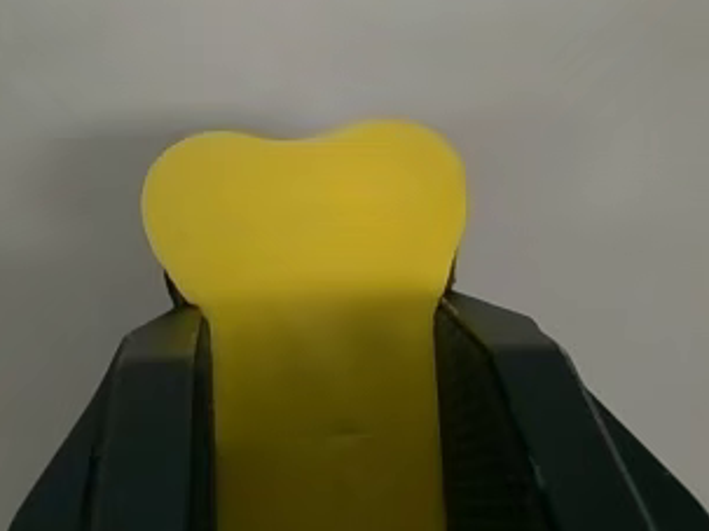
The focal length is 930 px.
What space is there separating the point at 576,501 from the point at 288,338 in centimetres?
3.4

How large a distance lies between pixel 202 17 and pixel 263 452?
3.33 inches

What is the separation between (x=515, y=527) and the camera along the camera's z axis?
0.071 metres

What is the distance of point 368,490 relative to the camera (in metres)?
0.090

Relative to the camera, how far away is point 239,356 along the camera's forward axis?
0.090 m

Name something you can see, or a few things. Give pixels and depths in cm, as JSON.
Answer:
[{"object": "eraser", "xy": [314, 228], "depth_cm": 9.5}]

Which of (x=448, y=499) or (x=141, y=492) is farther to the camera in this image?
(x=448, y=499)

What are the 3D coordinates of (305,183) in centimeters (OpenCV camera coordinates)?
(-0.5, -0.9, 9.7)

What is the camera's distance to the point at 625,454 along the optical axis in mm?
71

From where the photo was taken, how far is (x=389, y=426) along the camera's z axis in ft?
0.299

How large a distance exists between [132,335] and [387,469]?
28 mm

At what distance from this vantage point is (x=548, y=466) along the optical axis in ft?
0.225

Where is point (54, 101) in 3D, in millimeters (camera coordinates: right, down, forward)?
(-46, -25, 138)

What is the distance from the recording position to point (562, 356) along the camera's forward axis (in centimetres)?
7.8

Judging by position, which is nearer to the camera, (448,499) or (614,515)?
(614,515)

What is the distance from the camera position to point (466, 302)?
92 millimetres

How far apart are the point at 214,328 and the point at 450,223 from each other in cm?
2.7

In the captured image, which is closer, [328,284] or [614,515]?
[614,515]
